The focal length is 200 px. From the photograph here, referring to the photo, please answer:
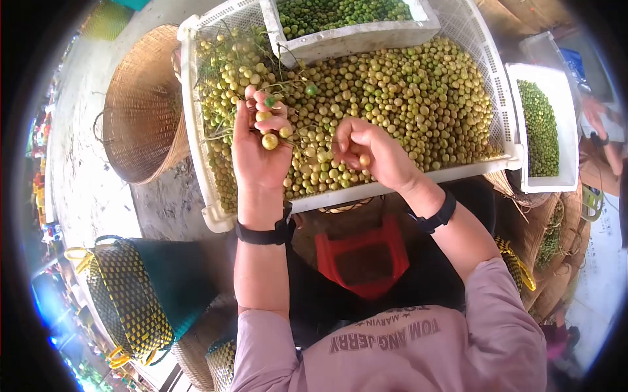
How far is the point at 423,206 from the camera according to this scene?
273 millimetres

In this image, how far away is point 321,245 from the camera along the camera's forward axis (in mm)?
889

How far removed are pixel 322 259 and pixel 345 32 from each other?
29.13 inches

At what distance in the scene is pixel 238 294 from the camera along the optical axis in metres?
0.295

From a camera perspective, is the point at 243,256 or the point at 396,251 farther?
the point at 396,251

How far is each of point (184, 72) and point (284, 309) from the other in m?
0.590

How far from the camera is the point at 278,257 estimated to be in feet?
0.937

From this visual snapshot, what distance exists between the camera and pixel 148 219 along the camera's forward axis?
101.4 cm

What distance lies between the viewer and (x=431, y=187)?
0.844ft

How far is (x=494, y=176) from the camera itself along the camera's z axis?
1.604ft

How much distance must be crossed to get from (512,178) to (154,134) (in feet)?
5.351

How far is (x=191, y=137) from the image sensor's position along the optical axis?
1.190 ft

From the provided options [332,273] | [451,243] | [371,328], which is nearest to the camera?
[371,328]

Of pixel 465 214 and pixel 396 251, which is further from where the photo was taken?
pixel 396 251

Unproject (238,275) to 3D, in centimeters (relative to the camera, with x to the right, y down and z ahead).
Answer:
(-14.7, 11.5, 28.5)

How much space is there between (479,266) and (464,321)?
94 millimetres

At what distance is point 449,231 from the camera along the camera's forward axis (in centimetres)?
26.6

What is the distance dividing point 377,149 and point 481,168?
0.315 m

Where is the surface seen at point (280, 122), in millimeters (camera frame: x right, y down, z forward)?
(-60, -99, 225)

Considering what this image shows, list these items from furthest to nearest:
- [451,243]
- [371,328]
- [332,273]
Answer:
1. [332,273]
2. [451,243]
3. [371,328]

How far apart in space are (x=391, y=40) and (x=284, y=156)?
32.0 cm

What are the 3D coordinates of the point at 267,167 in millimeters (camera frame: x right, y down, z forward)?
(-76, -45, 236)
